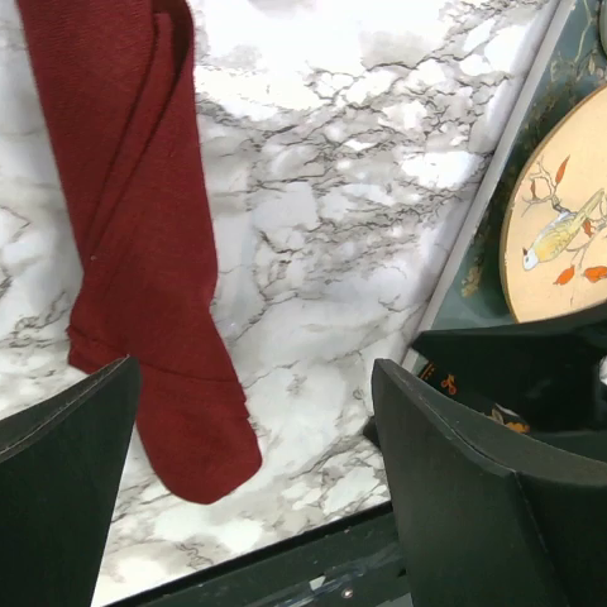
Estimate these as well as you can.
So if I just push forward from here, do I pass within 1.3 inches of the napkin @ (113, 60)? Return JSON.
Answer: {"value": false}
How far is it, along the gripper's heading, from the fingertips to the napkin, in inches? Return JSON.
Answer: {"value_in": 4.3}
